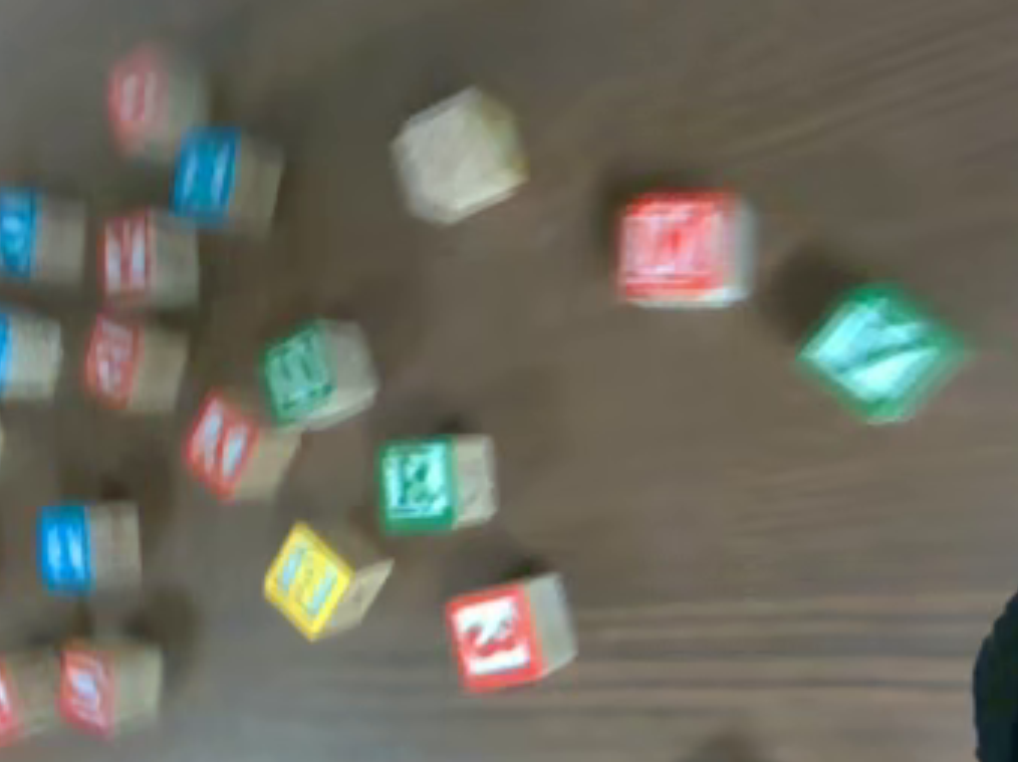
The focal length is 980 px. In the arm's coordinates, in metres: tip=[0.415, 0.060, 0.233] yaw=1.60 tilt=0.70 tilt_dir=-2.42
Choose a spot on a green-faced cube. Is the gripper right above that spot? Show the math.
Green-faced cube: pixel (886, 353)
Where the gripper would land: (795, 497)
Error right in the image ~ 0.030 m
Error up in the image ~ 0.043 m
Image right, in the arm's axes = (cos(yaw), sin(yaw)) = (cos(1.60), sin(1.60)) = (-0.029, 1.000)
Image up, in the arm's axes = (-sin(yaw), cos(yaw)) = (-1.000, -0.029)
Move = error right * image right + error up * image up = 0.030 * (-0.029, 1.000) + 0.043 * (-1.000, -0.029) = (-0.044, 0.029) m
Goal = tip + move = (0.415, 0.060) + (-0.044, 0.029) = (0.371, 0.089) m
Length of the move = sqrt((-0.044)**2 + 0.029**2) = 0.053 m
Lined up (within 0.02 m)? 0.053 >= 0.02, so no
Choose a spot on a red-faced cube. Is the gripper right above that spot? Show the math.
Red-faced cube: pixel (510, 624)
Where the gripper would land: (795, 497)
Error right in the image ~ -0.085 m
Error up in the image ~ -0.044 m
Image right, in the arm's axes = (cos(yaw), sin(yaw)) = (cos(1.60), sin(1.60)) = (-0.029, 1.000)
Image up, in the arm's axes = (-sin(yaw), cos(yaw)) = (-1.000, -0.029)
Move = error right * image right + error up * image up = -0.085 * (-0.029, 1.000) + (-0.044) * (-1.000, -0.029) = (0.046, -0.084) m
Goal = tip + move = (0.415, 0.060) + (0.046, -0.084) = (0.461, -0.024) m
Length of the move = sqrt(0.046**2 + (-0.084)**2) = 0.096 m
Lined up (within 0.02 m)? 0.096 >= 0.02, so no
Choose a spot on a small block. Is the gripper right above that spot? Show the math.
Small block: pixel (456, 146)
Where the gripper would land: (795, 497)
Error right in the image ~ -0.106 m
Error up in the image ~ 0.119 m
Image right, in the arm's axes = (cos(yaw), sin(yaw)) = (cos(1.60), sin(1.60)) = (-0.029, 1.000)
Image up, in the arm's axes = (-sin(yaw), cos(yaw)) = (-1.000, -0.029)
Move = error right * image right + error up * image up = -0.106 * (-0.029, 1.000) + 0.119 * (-1.000, -0.029) = (-0.116, -0.109) m
Goal = tip + move = (0.415, 0.060) + (-0.116, -0.109) = (0.299, -0.049) m
Length of the move = sqrt((-0.116)**2 + (-0.109)**2) = 0.159 m
Lined up (within 0.02 m)? 0.159 >= 0.02, so no
